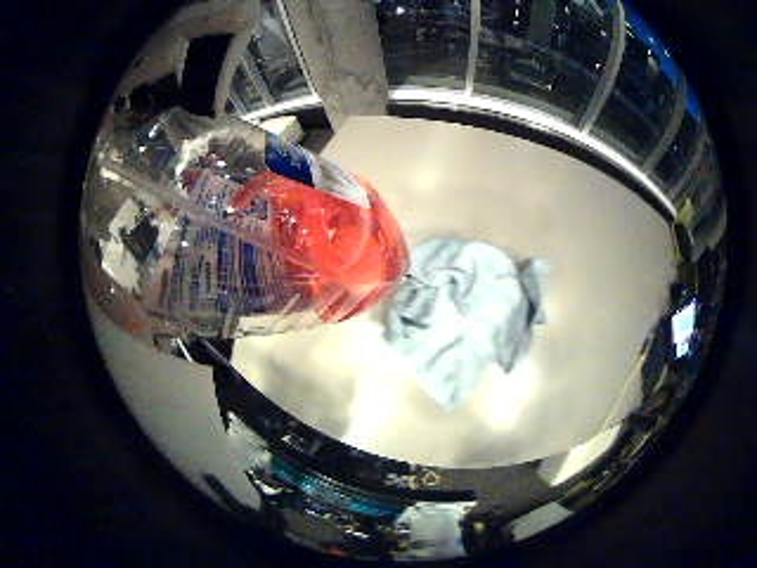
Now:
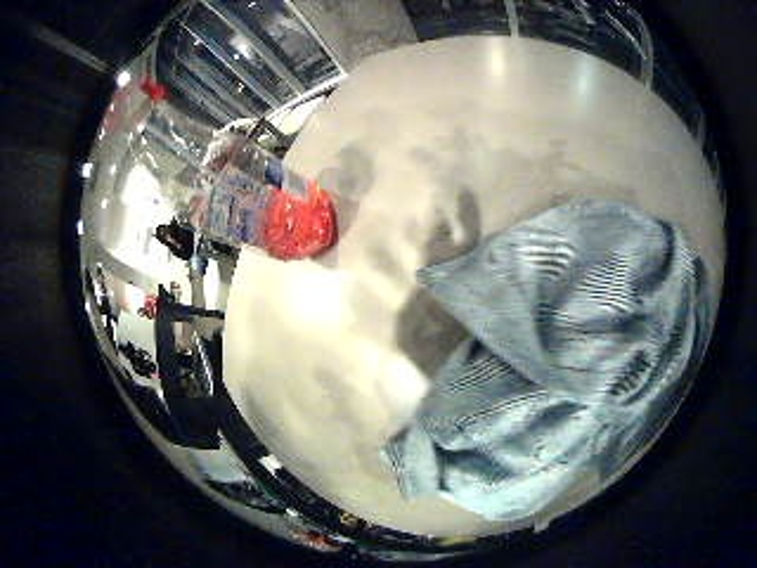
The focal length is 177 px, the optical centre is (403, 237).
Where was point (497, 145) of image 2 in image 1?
[418, 213]
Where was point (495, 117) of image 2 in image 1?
[420, 198]
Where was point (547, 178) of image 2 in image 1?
[435, 228]
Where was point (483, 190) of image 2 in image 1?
[410, 233]
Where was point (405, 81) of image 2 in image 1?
[378, 160]
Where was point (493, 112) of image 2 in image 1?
[420, 195]
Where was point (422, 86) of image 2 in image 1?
[388, 168]
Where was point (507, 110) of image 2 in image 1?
[427, 193]
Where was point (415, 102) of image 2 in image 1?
[384, 181]
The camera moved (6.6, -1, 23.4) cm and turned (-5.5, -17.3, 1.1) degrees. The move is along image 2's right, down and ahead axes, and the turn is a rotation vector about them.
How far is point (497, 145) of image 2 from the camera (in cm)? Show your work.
In image 1: (418, 213)
Lens distortion: too large to triangulate
Depth ~ 14.1 cm
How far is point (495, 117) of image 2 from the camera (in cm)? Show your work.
In image 1: (420, 198)
Lens distortion: too large to triangulate
Depth ~ 15.2 cm
